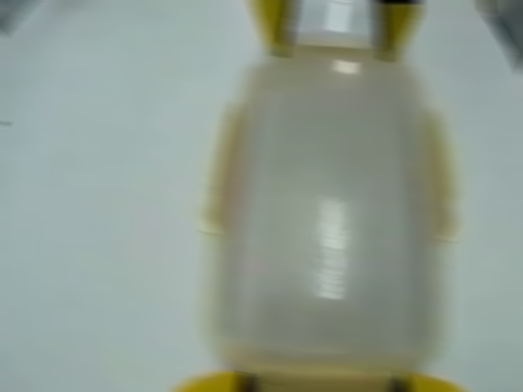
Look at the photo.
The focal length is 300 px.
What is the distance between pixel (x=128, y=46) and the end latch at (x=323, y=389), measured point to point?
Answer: about 336 millimetres
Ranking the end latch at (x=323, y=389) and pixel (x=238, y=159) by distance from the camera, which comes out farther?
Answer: pixel (x=238, y=159)
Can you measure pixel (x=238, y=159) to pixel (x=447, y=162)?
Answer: about 127 millimetres
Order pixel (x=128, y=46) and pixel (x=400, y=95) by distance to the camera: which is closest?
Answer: pixel (x=400, y=95)
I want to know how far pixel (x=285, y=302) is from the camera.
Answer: about 138 millimetres
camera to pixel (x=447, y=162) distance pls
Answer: about 157 millimetres
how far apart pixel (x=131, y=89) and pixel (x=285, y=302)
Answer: about 210 millimetres
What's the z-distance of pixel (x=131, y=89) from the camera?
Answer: about 230 millimetres
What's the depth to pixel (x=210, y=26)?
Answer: about 255 millimetres
